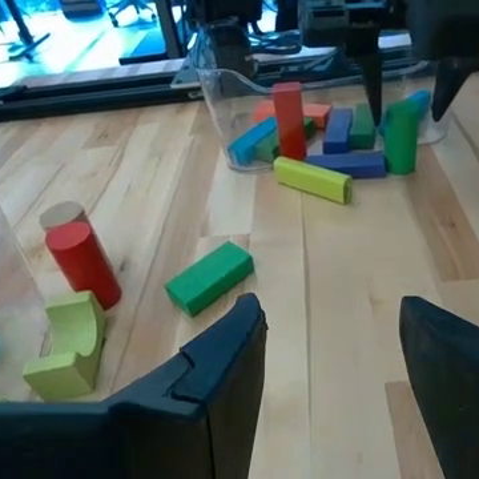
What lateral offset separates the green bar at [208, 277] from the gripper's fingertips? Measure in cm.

7.1 centimetres to the left.

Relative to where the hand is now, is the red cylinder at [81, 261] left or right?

Left.

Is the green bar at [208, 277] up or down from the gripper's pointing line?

Down.

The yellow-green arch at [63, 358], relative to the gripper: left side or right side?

Left.

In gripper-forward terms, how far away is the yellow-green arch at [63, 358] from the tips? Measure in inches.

4.4 inches.

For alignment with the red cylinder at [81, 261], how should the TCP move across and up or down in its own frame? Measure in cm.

15.1 centimetres to the left, then 5.3 centimetres down.

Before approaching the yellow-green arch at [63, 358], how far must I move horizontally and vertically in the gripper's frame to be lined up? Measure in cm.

14.3 centimetres to the left, then 9.1 centimetres down.

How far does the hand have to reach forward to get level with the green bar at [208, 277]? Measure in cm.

18.3 centimetres.

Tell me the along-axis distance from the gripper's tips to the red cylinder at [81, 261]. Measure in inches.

6.6 inches.

